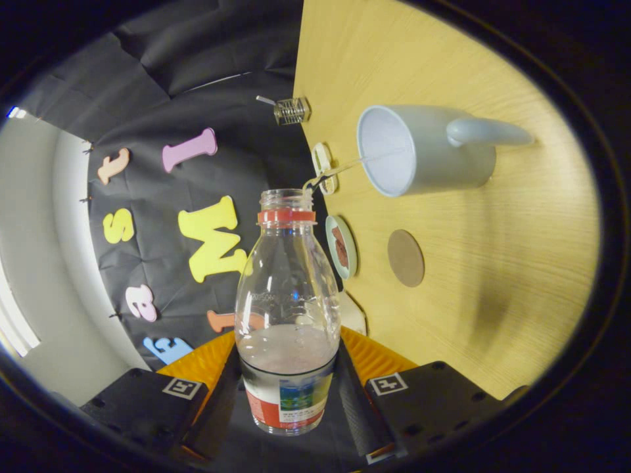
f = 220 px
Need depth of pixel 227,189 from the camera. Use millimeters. ~787 mm
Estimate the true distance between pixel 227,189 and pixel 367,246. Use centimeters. ~60.8 cm
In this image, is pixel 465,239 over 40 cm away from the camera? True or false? false
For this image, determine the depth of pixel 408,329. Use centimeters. ~33.9 cm
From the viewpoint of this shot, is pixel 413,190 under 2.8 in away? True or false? false
